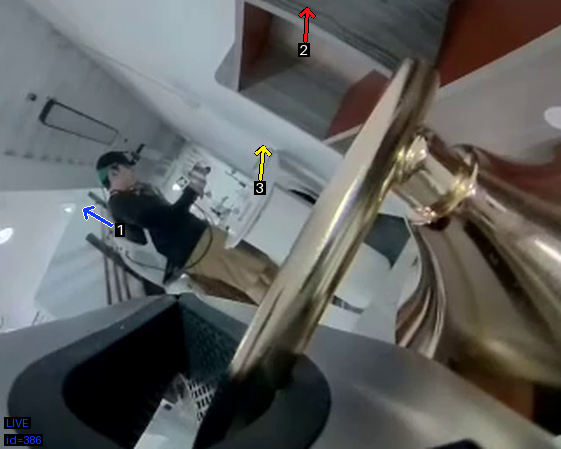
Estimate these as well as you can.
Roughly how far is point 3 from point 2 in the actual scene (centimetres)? 159
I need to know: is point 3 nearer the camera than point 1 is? yes
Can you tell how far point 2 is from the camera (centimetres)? 21
